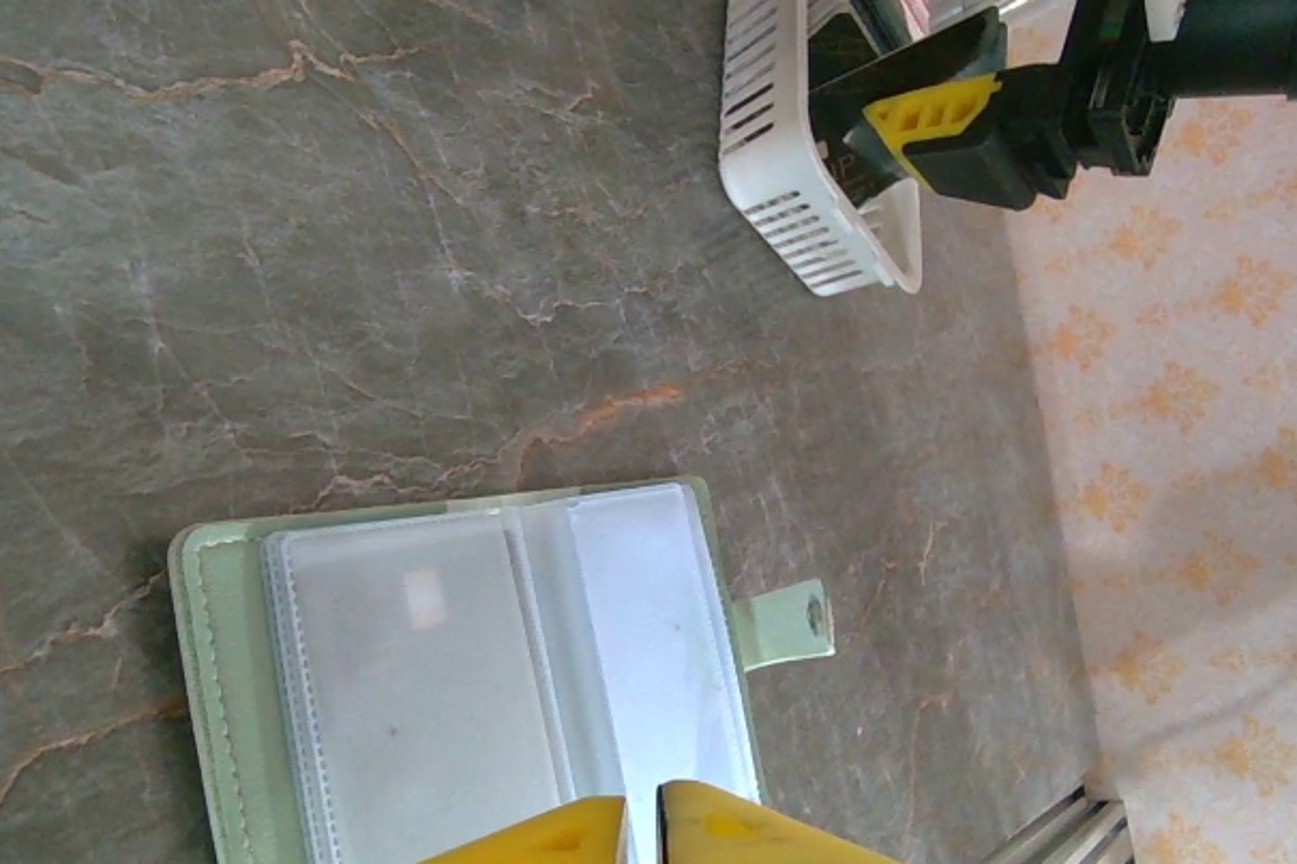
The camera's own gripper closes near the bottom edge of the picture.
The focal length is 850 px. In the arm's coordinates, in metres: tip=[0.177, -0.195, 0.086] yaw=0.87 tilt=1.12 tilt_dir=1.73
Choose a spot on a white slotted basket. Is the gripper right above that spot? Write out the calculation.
White slotted basket: pixel (841, 247)
Spot straight below the gripper: (299, 815)
Gap right in the picture ≈ 0.186 m
Gap up in the picture ≈ 0.197 m
Picture right, in the arm's axes = (cos(yaw), sin(yaw)) = (cos(0.87), sin(0.87)) = (0.645, 0.764)
Picture up, in the arm's axes = (-sin(yaw), cos(yaw)) = (-0.764, 0.645)
Move = gap right × picture right + gap up × picture up = 0.186 × (0.645, 0.764) + 0.197 × (-0.764, 0.645) = (-0.031, 0.269) m
Target = tip + move = (0.177, -0.195) + (-0.031, 0.269) = (0.146, 0.074) m
Distance to move = √((-0.031)² + 0.269²) = 0.271 m
Lined up (within 0.02 m)? 0.271 ≥ 0.02, so no
